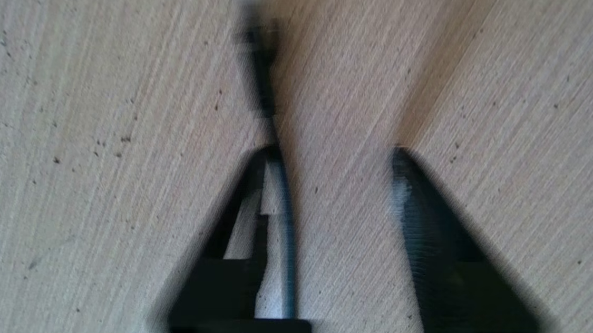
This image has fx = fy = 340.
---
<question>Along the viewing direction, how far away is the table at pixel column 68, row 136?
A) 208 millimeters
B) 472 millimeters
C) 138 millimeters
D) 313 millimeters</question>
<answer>C)</answer>
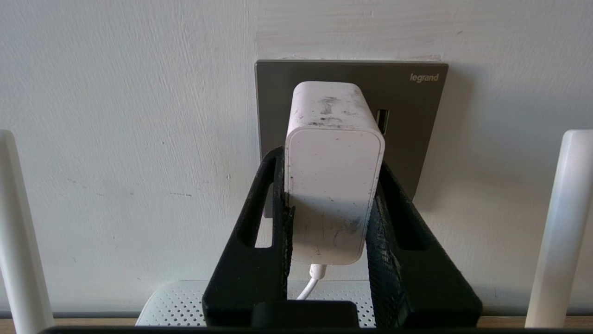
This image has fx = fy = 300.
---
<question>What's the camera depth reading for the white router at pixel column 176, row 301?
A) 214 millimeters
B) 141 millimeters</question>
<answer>A)</answer>
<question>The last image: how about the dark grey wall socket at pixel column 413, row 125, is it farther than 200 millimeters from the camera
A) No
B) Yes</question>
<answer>A)</answer>
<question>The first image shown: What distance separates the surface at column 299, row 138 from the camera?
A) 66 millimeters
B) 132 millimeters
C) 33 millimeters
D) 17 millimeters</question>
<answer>B)</answer>
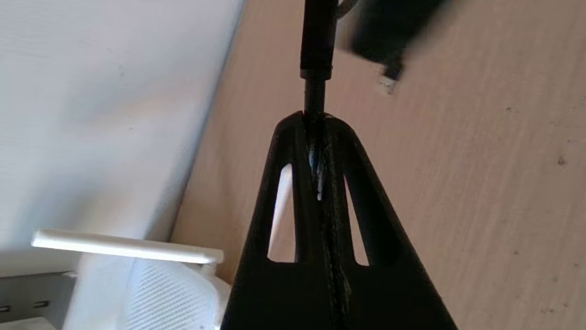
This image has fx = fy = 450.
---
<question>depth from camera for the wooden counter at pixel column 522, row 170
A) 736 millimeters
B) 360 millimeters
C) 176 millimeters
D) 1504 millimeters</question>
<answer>B)</answer>
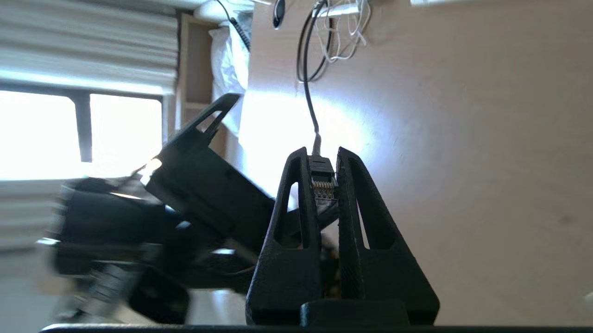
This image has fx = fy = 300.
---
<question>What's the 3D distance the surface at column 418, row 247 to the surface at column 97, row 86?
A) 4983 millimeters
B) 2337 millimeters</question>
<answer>B)</answer>
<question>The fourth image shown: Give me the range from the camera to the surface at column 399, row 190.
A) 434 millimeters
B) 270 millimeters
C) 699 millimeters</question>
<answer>A)</answer>
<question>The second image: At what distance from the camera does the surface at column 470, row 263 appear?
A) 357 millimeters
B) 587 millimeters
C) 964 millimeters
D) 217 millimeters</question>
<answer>D)</answer>
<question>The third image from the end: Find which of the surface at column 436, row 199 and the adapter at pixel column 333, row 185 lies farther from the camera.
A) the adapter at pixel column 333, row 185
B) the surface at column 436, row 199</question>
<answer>B)</answer>
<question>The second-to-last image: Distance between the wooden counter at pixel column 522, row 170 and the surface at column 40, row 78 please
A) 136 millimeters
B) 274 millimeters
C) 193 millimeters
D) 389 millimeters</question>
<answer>D)</answer>
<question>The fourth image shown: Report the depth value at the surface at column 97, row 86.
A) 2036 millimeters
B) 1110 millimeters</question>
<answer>A)</answer>
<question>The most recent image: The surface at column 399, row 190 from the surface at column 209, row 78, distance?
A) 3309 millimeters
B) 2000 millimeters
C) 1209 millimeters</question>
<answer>B)</answer>
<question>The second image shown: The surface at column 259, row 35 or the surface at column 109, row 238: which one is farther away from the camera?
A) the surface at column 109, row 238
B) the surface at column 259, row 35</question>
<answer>A)</answer>
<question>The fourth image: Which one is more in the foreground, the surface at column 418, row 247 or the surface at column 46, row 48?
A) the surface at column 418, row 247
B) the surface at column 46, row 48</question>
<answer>A)</answer>
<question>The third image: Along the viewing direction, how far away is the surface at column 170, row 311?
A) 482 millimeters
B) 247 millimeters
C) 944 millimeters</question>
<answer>A)</answer>
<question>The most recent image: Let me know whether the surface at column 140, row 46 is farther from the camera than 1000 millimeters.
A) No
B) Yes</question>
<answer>B)</answer>
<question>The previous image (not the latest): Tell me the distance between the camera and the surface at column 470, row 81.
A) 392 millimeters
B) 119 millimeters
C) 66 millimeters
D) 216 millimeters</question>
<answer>A)</answer>
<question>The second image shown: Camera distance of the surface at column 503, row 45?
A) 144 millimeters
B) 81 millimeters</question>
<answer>A)</answer>
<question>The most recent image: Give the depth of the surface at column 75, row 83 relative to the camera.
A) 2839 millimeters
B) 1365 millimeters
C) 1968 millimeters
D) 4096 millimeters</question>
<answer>C)</answer>
